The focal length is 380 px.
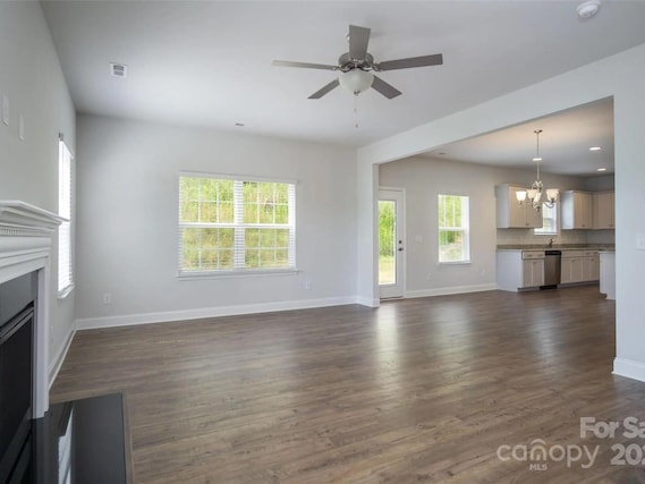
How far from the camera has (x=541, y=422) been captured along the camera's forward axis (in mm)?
2381

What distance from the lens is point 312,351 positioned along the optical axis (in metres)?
3.96

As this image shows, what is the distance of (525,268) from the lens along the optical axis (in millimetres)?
8115

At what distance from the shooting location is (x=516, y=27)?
287 cm

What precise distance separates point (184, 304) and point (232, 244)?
3.66 feet

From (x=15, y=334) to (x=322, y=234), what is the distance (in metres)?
4.94

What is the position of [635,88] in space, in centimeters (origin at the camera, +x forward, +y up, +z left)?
(314, 128, -263)

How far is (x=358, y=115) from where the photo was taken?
16.2 ft

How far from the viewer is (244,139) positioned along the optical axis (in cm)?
599

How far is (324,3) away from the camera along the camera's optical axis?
262 cm

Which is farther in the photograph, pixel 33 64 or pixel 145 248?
pixel 145 248

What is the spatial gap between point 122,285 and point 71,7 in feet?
11.3

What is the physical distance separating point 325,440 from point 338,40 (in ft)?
9.55

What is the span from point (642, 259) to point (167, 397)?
155 inches

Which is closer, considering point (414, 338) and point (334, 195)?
point (414, 338)

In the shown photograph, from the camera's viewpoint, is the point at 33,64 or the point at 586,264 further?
the point at 586,264

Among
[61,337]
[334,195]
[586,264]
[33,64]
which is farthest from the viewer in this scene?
[586,264]

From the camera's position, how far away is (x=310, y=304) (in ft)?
21.3

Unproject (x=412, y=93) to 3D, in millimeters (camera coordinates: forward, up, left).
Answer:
(4178, 1628, -985)

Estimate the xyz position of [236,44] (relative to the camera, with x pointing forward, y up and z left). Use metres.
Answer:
(3.20, 1.63, 0.71)

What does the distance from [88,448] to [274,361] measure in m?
1.80

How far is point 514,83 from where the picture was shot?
387cm

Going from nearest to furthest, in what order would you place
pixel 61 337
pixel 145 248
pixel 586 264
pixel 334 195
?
pixel 61 337, pixel 145 248, pixel 334 195, pixel 586 264
